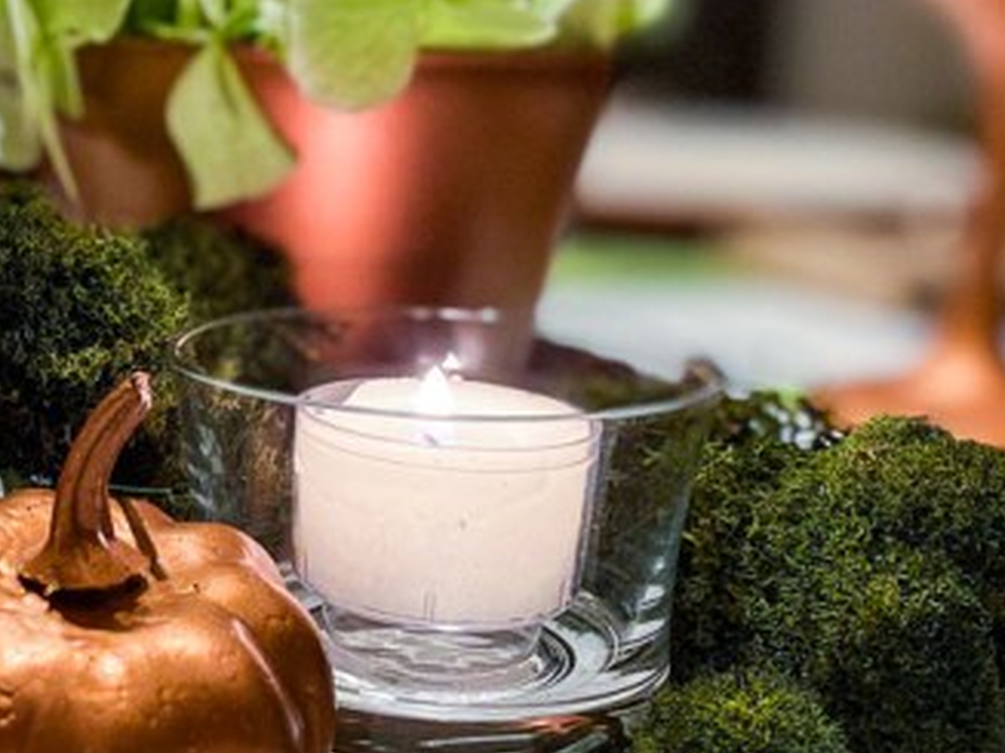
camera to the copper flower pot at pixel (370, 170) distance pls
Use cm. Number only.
47.1
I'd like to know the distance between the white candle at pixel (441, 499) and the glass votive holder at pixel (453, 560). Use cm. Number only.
1.1
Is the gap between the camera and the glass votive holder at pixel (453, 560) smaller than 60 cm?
Yes.
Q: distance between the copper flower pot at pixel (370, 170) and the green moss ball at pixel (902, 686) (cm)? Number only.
15.8
